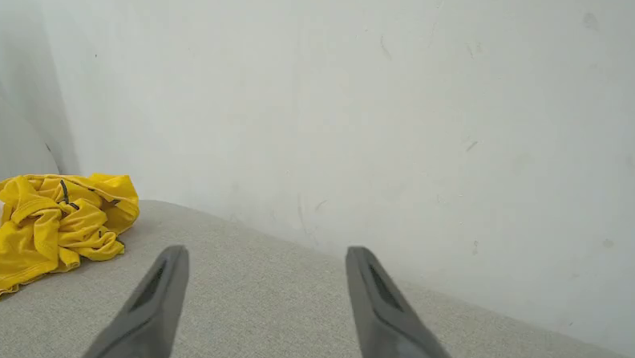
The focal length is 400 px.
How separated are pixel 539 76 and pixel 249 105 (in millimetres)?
399

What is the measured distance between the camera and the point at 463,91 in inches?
18.84

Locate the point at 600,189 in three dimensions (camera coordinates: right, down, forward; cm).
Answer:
(29.0, 1.1, 43.7)

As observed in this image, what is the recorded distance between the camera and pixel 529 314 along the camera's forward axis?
1.676ft

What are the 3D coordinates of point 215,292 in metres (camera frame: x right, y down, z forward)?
(-0.099, 0.110, 0.369)

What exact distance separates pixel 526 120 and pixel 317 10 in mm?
289

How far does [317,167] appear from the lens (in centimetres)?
61.6

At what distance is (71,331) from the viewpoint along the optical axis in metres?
0.302

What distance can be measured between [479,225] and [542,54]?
0.665ft

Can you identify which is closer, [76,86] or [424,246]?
[424,246]

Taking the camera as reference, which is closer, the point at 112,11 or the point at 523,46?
the point at 523,46

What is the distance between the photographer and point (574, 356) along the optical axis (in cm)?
34.2

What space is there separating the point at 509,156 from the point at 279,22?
1.147 ft

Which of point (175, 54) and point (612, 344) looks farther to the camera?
point (175, 54)

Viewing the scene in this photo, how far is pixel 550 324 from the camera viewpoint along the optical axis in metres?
0.502

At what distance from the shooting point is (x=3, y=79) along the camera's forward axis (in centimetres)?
113.1

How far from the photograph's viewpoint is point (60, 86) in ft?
3.135
